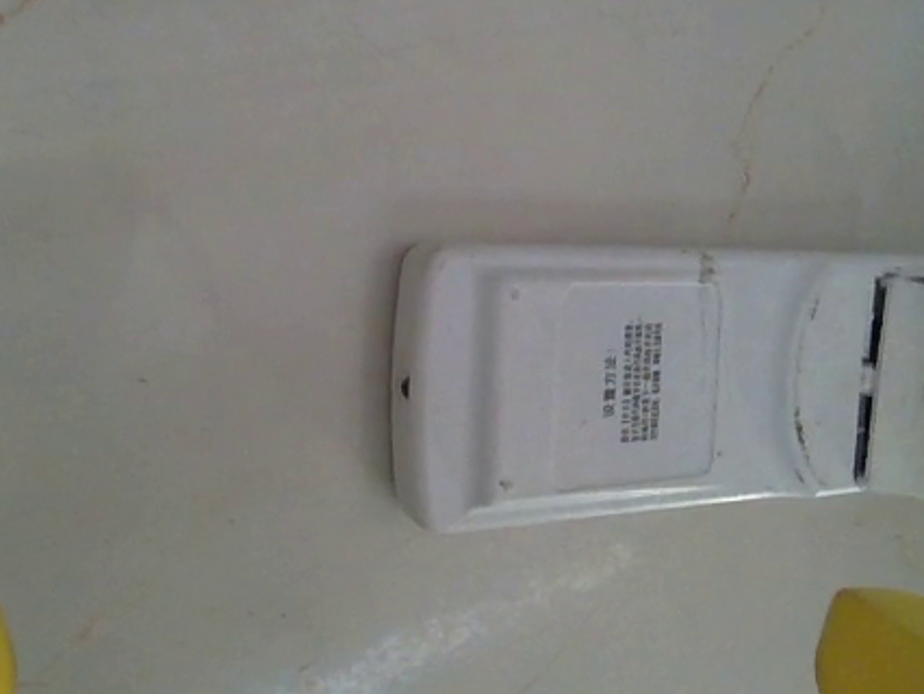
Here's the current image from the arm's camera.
Input: The remote control located at (617, 389) is where the white scuff located at (356, 688) has to end up. Which way does it move, left or right?
Output: right
Input: Moving the gripper 4 centimetres ahead, are its fingertips left short of the remote control located at (617, 389)? Answer yes or no.
Output: yes
Input: In this photo, which way must the remote control located at (617, 389) travel vertically to reach the white scuff located at (356, 688): up or down?
Output: down
